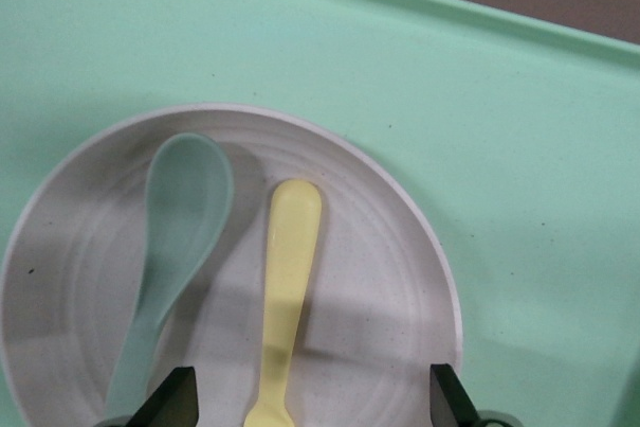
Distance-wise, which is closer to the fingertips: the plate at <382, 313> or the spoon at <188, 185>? The plate
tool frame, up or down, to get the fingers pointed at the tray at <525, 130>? Up
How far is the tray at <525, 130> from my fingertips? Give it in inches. 5.3 inches
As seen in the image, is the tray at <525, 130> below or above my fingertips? Above
